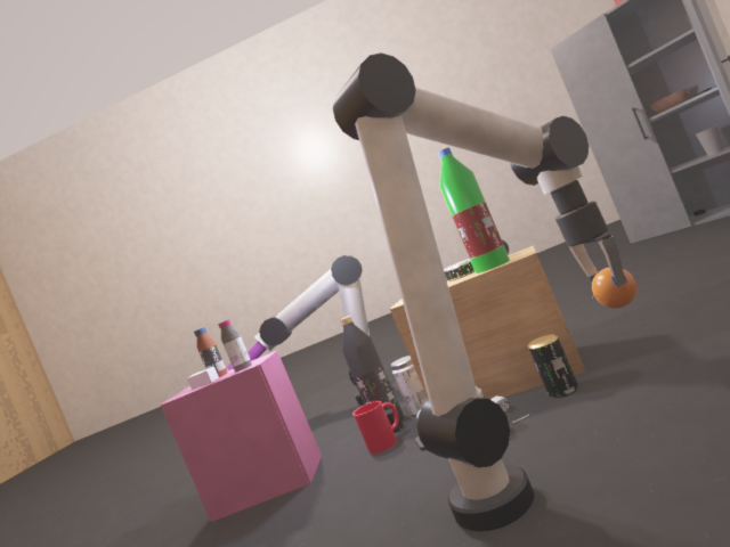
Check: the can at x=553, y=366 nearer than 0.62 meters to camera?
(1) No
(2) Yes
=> 1
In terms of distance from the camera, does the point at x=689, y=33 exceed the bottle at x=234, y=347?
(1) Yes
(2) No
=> 1
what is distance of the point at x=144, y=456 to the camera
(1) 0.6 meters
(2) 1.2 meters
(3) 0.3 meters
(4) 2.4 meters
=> 4
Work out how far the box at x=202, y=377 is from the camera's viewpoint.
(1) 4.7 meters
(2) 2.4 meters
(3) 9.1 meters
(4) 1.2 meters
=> 4
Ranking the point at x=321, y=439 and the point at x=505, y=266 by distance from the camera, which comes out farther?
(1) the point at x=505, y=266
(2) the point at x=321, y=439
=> 2
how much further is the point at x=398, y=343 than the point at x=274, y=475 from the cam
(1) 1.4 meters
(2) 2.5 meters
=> 1
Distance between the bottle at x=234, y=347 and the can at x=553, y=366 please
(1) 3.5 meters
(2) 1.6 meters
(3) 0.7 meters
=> 3
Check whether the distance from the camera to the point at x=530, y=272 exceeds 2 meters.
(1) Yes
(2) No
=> 2
